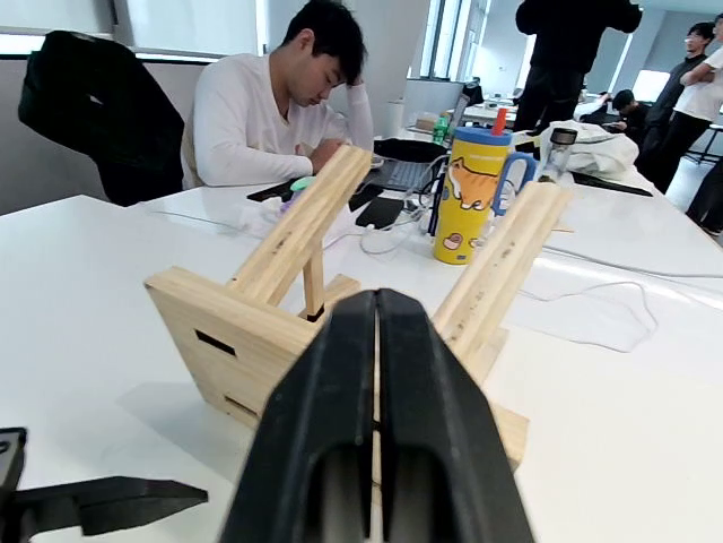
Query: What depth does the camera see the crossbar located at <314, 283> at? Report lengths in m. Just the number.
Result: 0.324
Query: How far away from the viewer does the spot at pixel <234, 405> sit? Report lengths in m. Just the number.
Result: 0.276
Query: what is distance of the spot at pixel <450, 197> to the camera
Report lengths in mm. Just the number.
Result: 535
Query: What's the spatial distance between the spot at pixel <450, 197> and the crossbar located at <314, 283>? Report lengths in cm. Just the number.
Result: 30.9
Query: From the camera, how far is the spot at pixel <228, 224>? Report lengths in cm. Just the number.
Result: 64.1
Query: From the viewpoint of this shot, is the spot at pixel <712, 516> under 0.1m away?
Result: No.
